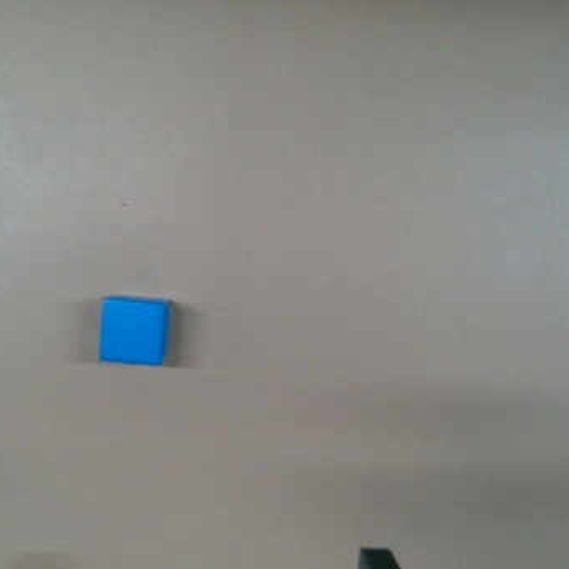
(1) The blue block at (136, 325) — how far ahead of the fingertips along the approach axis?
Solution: 13.4 inches
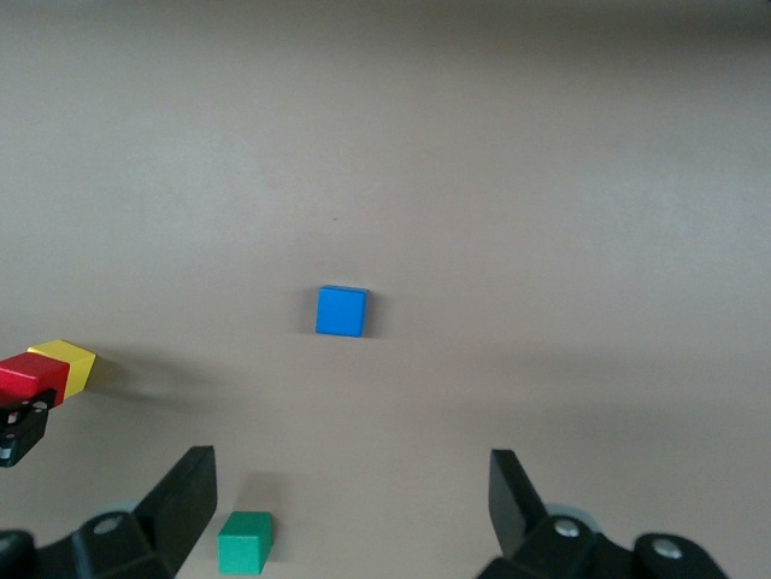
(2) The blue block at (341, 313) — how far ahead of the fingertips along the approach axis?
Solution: 13.4 inches
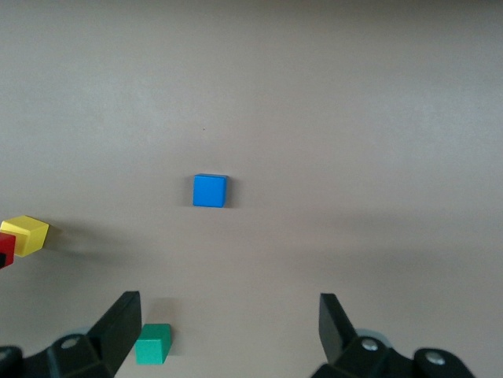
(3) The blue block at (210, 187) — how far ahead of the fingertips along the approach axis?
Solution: 13.1 inches
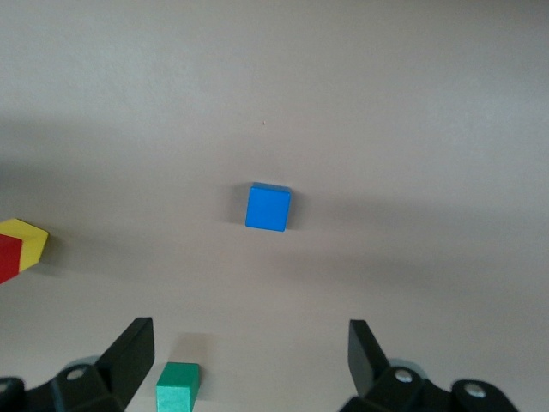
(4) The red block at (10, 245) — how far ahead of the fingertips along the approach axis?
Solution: 9.0 inches
